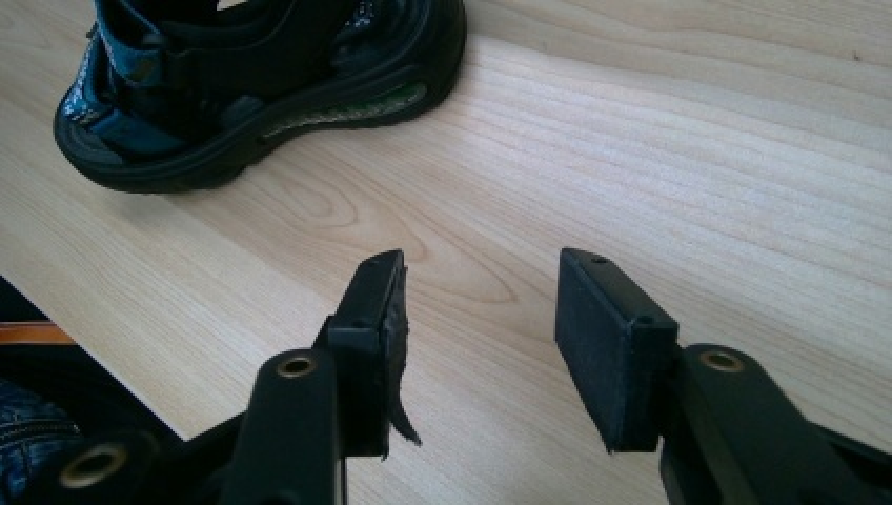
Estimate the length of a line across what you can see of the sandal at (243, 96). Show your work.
Real size ≈ 14.7 cm
Edges: (64, 96), (444, 96)
Apparent size = 444 - 64 = 380 px
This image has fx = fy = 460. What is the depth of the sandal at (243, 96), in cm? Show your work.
Distance = focal length · real size / apparent size = 460 · 14.7 / 380 = 17.8 cm
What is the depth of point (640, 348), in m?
0.071
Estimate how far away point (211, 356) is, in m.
0.201
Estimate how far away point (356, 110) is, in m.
0.195
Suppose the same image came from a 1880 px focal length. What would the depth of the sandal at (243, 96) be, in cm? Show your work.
Distance = focal length · real size / apparent size = 1880 · 14.7 / 380 = 72.7 cm
